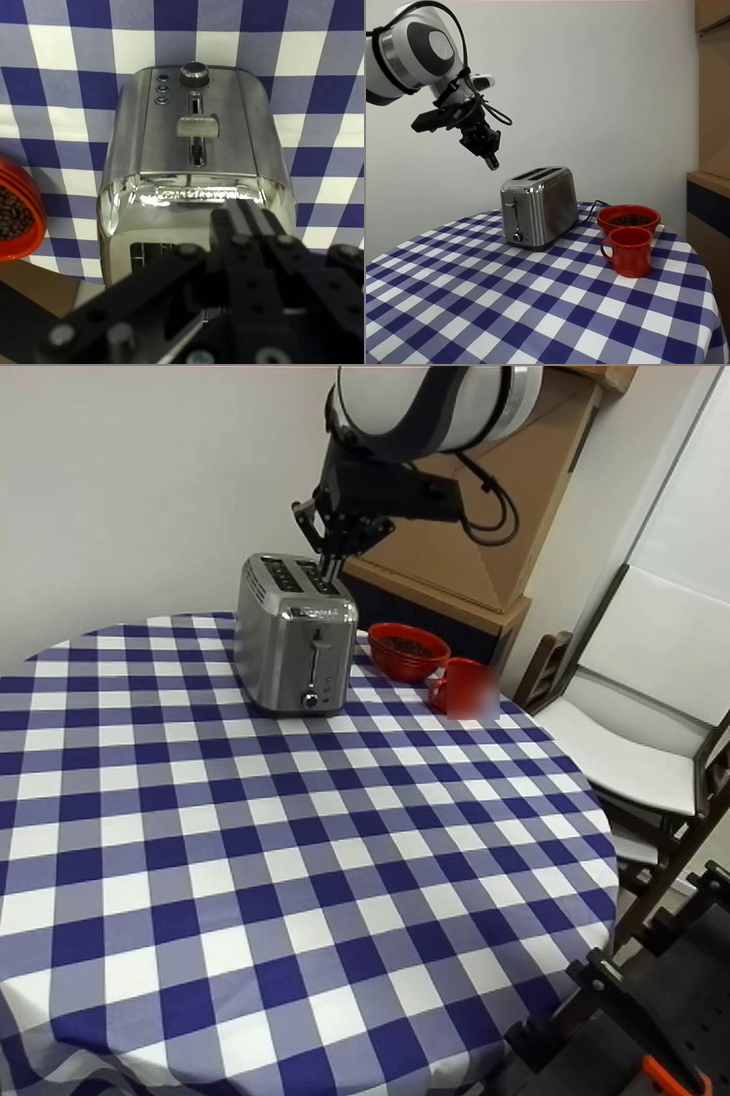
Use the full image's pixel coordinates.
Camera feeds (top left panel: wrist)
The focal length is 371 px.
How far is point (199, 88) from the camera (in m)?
0.321
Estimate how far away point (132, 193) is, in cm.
25.3
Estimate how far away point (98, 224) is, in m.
0.275
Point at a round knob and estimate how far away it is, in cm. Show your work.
Position in the image: (194, 76)
Opposite edges: (181, 75), (208, 73)
Size in the image = √((208 − 181)² + (75 − 73)²) = 27 px
Physical size ≈ 2.4 cm
Distance from the camera = focal length × physical size ÷ size in the image = 371 × 2.4 ÷ 27 = 33.0 cm
